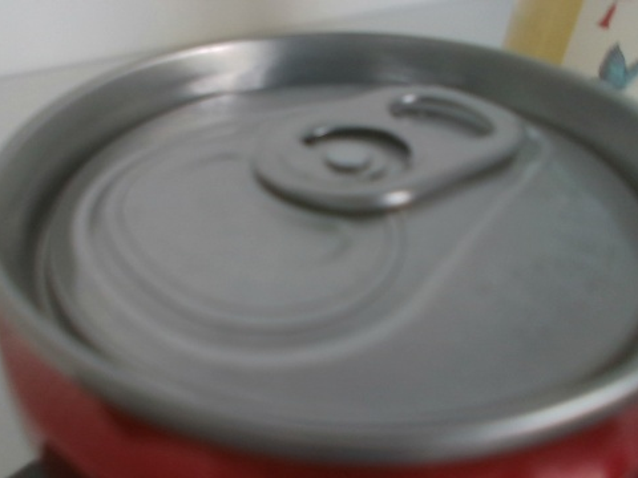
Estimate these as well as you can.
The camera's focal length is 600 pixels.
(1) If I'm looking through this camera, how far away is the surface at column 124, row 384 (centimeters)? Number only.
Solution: 13
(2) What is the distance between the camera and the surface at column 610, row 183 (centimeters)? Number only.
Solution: 21
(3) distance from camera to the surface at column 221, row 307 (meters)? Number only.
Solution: 0.18
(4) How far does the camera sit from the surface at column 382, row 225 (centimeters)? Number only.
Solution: 22
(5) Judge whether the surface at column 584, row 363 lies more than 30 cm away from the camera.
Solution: no
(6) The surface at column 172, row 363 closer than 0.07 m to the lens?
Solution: no
